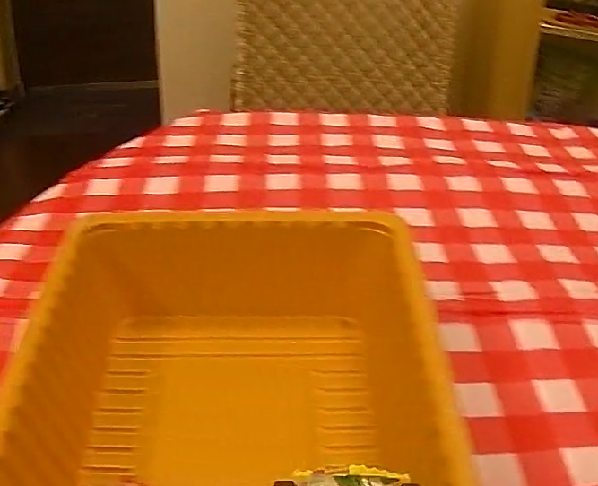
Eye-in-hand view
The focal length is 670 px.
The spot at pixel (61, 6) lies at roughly 3.001 m from the camera.
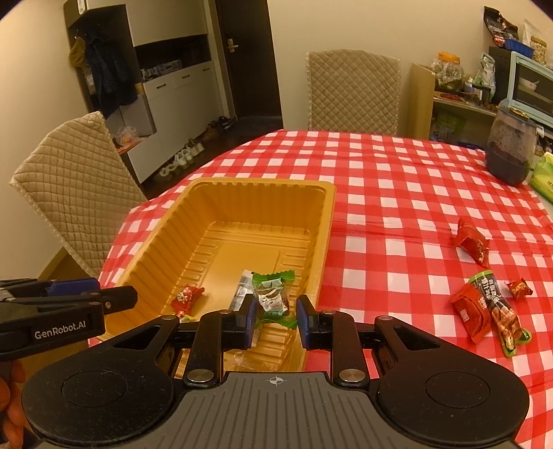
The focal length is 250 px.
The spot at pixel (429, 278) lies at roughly 0.275 m from the camera.
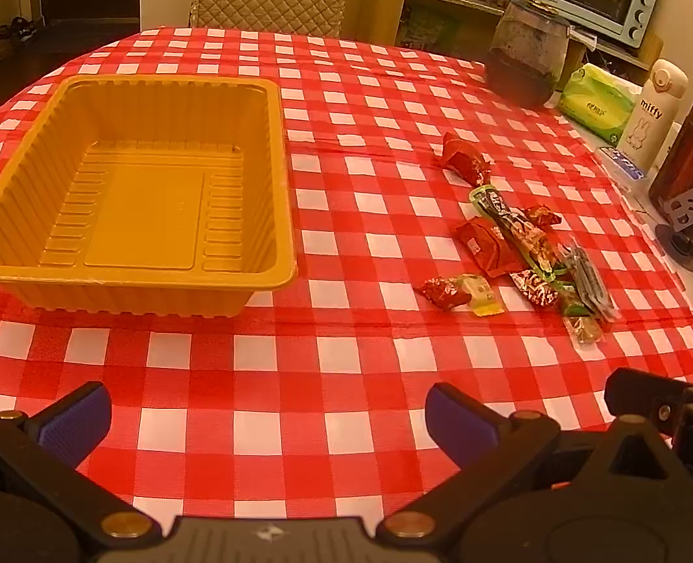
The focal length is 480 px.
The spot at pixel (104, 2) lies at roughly 2.499 m from the camera.
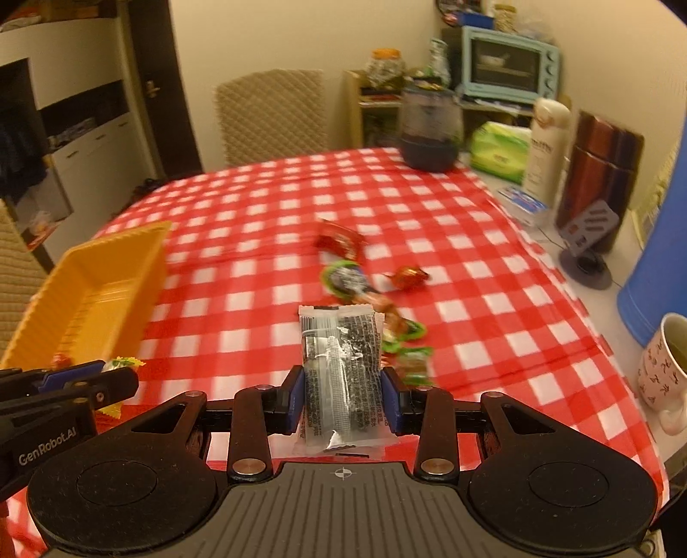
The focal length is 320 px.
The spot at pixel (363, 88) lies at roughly 1.066 m from the camera.
